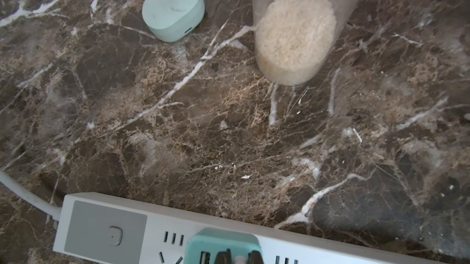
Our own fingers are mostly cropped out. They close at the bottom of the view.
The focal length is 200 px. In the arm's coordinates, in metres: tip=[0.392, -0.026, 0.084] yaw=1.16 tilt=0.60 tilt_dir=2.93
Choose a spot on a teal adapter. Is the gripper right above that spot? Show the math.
Teal adapter: at (211, 241)
Where the gripper would land: (237, 260)
Offset right in the image ~ -0.016 m
Offset up in the image ~ 0.005 m
Image right, in the arm's axes = (cos(yaw), sin(yaw)) = (cos(1.16), sin(1.16)) = (0.399, 0.917)
Image up, in the arm's axes = (-sin(yaw), cos(yaw)) = (-0.917, 0.399)
Move = offset right * image right + offset up * image up = -0.016 * (0.399, 0.917) + 0.005 * (-0.917, 0.399) = (-0.011, -0.013) m
Goal = tip + move = (0.392, -0.026) + (-0.011, -0.013) = (0.381, -0.039) m
Distance to move = sqrt((-0.011)**2 + (-0.013)**2) = 0.017 m
Lined up (within 0.02 m)? 0.017 < 0.02, so yes
